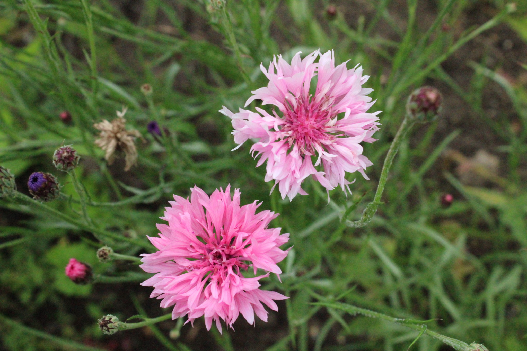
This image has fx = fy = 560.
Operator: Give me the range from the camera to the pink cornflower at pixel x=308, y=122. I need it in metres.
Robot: 0.183 m
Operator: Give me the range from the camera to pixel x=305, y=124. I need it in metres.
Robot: 0.182 m
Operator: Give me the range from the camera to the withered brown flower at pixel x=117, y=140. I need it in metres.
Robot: 0.208 m
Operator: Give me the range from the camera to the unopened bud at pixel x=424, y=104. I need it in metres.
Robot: 0.151 m
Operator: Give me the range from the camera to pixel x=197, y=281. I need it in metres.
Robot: 0.168 m
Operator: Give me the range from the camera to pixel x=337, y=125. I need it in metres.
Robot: 0.176 m
